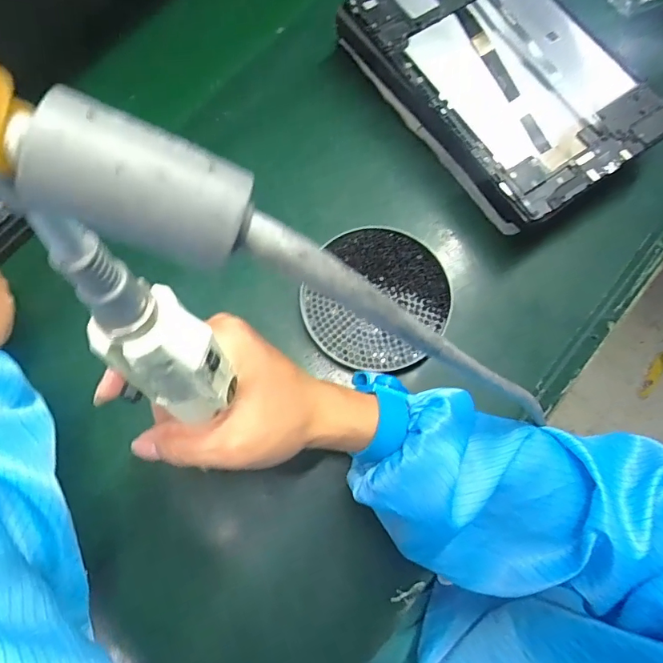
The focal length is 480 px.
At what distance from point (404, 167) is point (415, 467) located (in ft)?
0.885

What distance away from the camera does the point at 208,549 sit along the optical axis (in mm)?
344

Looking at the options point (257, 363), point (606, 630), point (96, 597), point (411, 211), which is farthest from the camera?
point (411, 211)

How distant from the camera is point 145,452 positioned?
24.1cm

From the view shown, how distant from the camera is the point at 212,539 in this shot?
34.5 centimetres

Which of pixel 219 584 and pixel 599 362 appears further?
pixel 599 362

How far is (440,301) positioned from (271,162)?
197 mm

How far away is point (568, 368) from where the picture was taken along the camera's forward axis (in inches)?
14.40

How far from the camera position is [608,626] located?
29.0 cm

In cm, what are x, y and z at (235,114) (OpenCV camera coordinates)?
(-8.6, -19.4, 43.2)

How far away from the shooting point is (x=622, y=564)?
0.268 meters

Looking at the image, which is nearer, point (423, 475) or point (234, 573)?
point (423, 475)

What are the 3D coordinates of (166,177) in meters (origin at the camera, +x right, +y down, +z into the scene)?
(-0.027, -0.026, 0.080)

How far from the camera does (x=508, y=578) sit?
0.316 metres

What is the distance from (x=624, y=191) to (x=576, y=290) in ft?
0.288

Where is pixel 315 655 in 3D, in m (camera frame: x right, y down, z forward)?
(-0.011, 0.220, 0.326)

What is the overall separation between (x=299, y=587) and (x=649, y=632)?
0.693ft

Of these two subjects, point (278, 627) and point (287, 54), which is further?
point (287, 54)

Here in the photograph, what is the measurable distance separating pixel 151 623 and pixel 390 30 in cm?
47.3

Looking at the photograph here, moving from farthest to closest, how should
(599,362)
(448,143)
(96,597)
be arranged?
(599,362) → (448,143) → (96,597)

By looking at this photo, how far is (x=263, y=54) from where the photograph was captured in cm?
44.8

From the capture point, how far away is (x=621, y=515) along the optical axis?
27.9cm

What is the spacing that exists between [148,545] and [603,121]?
1.499 feet
